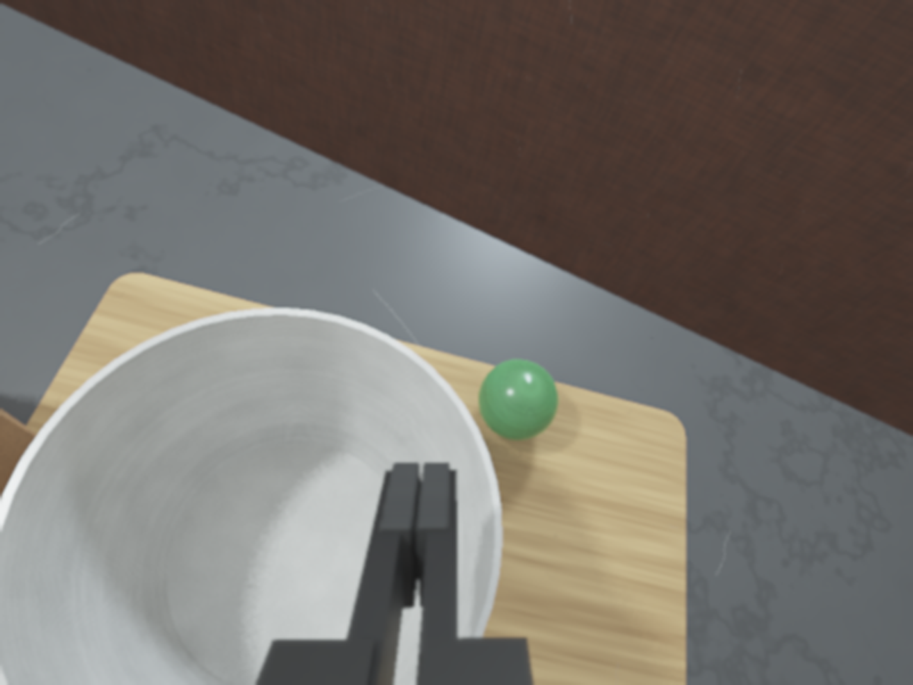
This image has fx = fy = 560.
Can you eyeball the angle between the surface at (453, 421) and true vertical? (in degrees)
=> 1°
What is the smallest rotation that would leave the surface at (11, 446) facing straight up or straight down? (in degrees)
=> 90°
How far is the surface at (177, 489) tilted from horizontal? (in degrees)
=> 69°
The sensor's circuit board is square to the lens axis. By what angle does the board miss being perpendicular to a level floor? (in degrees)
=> 61°
